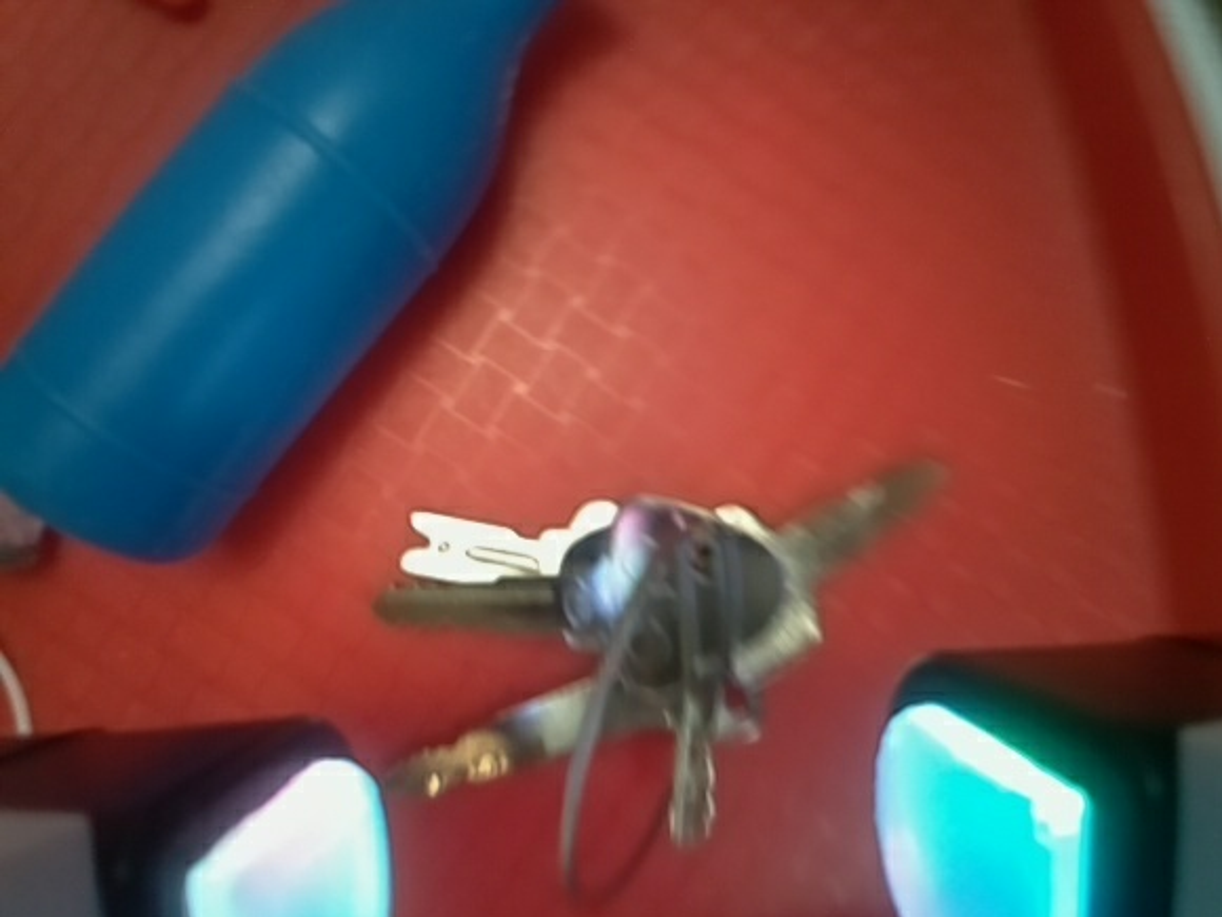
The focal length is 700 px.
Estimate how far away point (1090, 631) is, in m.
0.123
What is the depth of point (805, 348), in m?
0.117
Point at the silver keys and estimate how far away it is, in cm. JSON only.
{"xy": [652, 599], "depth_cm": 9.8}
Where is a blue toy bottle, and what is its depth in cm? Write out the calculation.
Position in the image: (251, 272)
Endpoints: (171, 158), (383, 331)
Apparent span = √((383 - 171)² + (331 - 158)²) = 274 px
True span ≈ 3.2 cm
Depth = focal length · true span / apparent span = 700 · 3.2 / 274 = 8.2 cm
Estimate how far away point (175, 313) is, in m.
0.077
